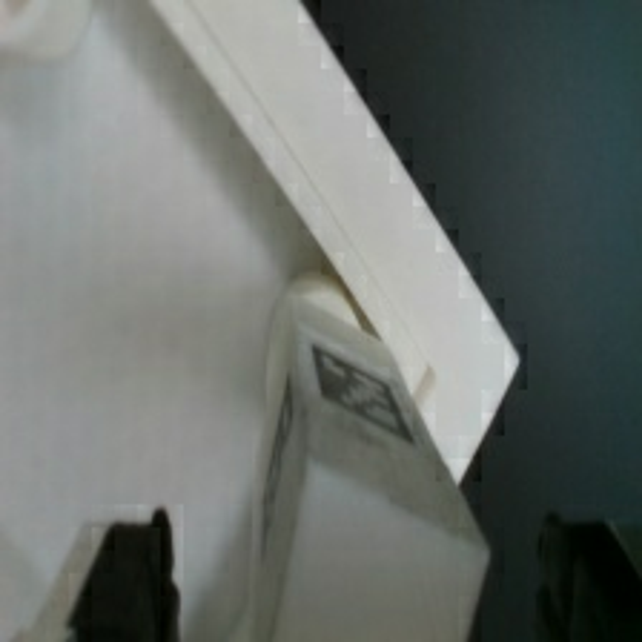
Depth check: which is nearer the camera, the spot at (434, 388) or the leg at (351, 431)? The leg at (351, 431), I think.
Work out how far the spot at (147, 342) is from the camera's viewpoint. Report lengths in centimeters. I'd estimate 16.2 cm.
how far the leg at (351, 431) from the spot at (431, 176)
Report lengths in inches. Roughly 3.9 in.
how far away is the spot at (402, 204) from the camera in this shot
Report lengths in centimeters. Around 13.8 cm.
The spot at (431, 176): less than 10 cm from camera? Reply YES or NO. NO
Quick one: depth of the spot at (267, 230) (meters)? Approximately 0.161 m.
